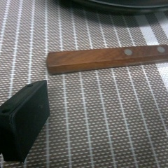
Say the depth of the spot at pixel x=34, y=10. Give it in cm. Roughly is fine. 16 centimeters
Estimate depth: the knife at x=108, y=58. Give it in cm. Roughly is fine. 12 centimeters
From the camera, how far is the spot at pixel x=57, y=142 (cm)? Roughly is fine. 10 centimeters
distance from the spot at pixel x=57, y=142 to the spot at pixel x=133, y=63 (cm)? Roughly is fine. 8 centimeters
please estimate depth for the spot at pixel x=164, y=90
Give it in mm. 111 millimeters
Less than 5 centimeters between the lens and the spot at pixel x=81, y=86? no
